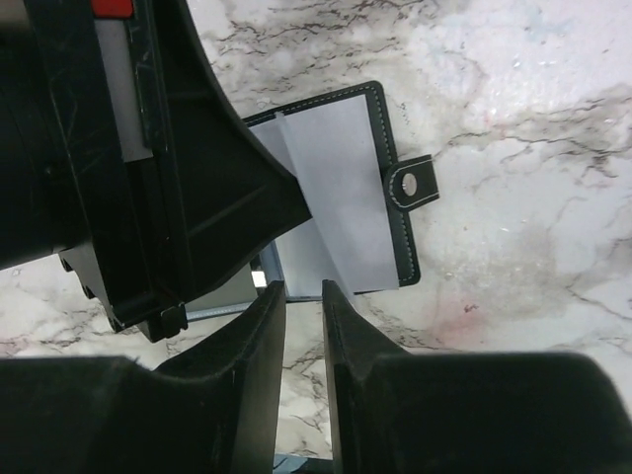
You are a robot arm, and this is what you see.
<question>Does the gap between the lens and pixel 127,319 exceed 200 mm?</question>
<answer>No.</answer>
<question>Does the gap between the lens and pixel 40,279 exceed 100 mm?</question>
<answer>Yes.</answer>
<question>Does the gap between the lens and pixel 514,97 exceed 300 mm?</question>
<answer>No.</answer>
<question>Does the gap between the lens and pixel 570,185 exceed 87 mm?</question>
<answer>Yes.</answer>
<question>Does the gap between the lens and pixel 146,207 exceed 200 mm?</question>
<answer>No.</answer>
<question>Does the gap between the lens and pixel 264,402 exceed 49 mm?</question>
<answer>Yes.</answer>
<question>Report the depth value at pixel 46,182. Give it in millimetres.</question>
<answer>83</answer>
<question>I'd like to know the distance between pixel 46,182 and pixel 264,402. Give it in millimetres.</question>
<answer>68</answer>
